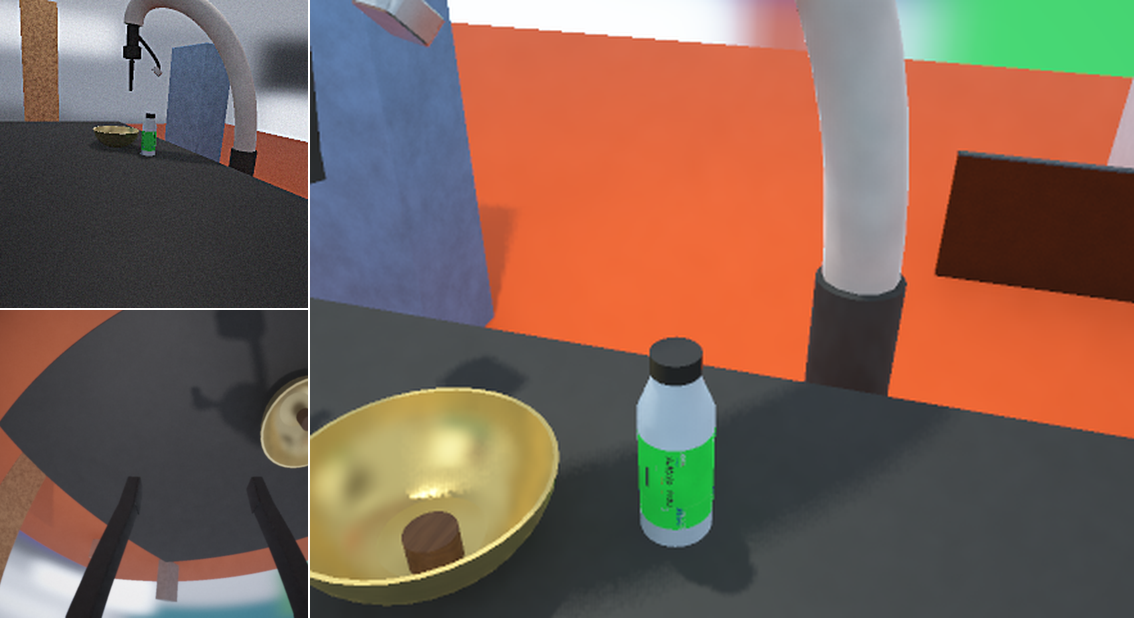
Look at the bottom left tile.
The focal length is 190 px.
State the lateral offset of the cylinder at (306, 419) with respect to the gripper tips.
19.0 cm right.
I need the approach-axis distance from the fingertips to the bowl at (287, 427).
17.8 cm more.
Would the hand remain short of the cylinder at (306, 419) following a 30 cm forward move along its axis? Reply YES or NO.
NO
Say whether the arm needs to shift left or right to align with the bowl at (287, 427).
Confirmed: right.
